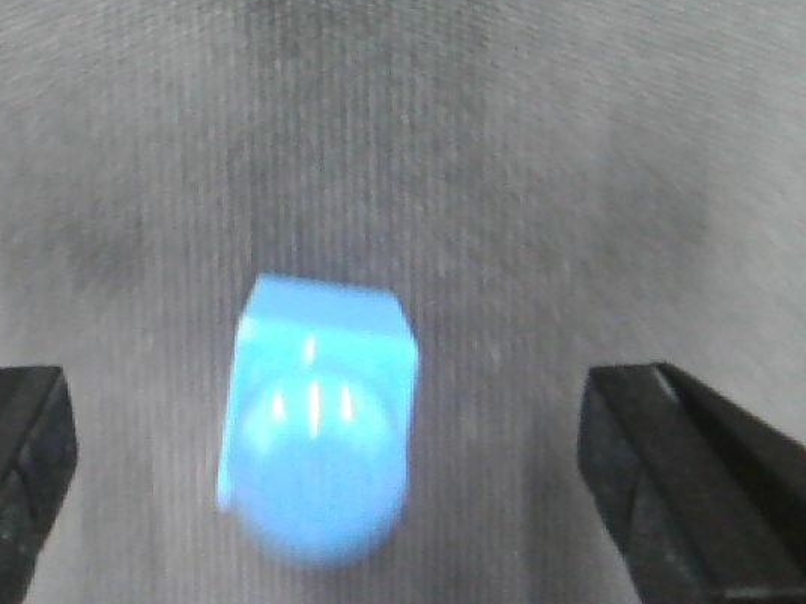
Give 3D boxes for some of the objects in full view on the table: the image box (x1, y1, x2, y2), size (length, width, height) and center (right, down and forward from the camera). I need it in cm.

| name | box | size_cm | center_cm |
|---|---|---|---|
| blue plastic object | [217, 275, 418, 565] | [6.6, 3.1, 5.2] | [-1.8, 3.2, 14.7] |

